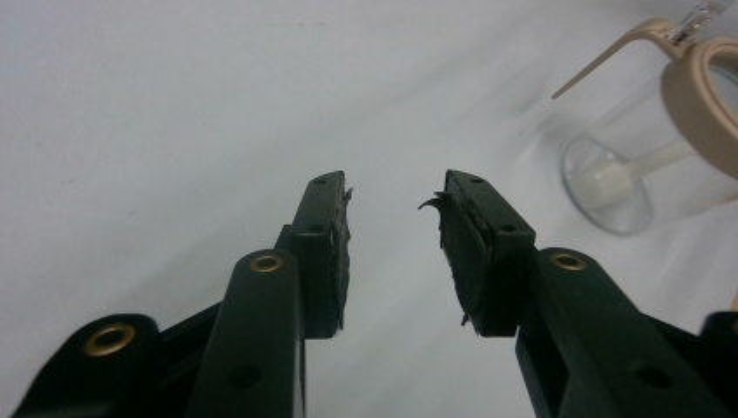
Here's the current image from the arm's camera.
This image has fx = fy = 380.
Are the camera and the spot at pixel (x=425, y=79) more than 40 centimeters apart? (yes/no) no
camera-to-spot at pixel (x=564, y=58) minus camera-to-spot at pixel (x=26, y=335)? 16.6 centimeters
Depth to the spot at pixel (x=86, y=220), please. 16.7 centimeters
